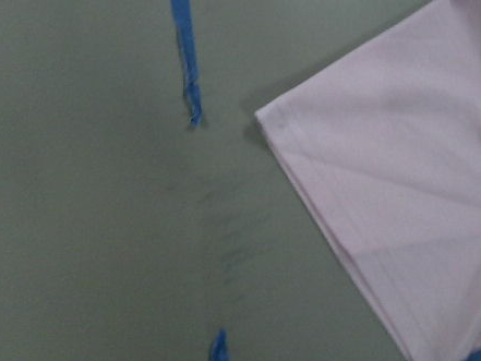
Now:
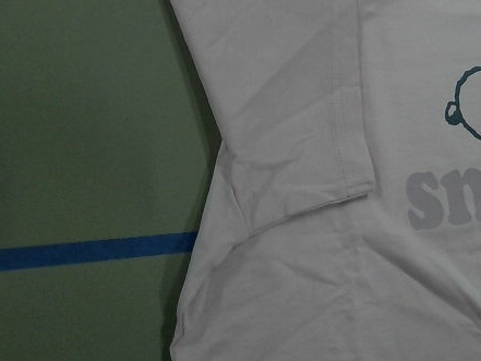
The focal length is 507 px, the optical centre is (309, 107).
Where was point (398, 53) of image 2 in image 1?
out of view
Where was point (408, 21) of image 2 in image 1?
out of view
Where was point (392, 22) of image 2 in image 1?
out of view
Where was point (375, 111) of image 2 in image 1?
out of view
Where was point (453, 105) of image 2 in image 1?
out of view
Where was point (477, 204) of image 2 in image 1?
out of view
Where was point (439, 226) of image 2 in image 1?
out of view
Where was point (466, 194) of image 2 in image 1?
out of view
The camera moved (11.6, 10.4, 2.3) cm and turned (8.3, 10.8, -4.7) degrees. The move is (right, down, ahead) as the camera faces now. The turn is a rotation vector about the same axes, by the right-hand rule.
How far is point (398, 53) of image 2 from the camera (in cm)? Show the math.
Match in image 1: out of view, so can't triangulate
Depth by eye ≈ 33.8 cm
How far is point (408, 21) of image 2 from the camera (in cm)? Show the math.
Match in image 1: out of view, so can't triangulate
Depth by eye ≈ 34.8 cm
